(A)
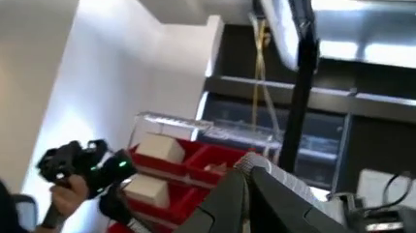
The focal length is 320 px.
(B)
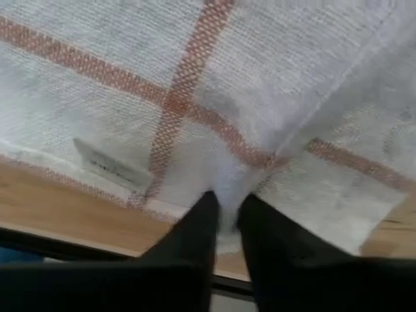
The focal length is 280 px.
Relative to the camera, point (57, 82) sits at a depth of 0.1 meters.
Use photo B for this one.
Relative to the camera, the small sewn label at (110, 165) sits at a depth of 0.1 meters.
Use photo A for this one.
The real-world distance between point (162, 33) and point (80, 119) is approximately 1.6 meters.
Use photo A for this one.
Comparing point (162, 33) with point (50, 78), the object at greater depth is point (162, 33).
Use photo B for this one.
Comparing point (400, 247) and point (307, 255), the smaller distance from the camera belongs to point (307, 255).
